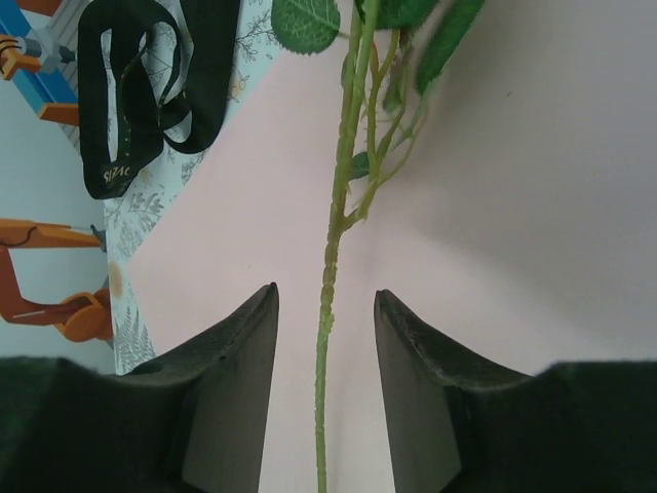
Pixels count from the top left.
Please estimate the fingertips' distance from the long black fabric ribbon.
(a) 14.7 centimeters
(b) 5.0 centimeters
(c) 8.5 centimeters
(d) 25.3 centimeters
(d)
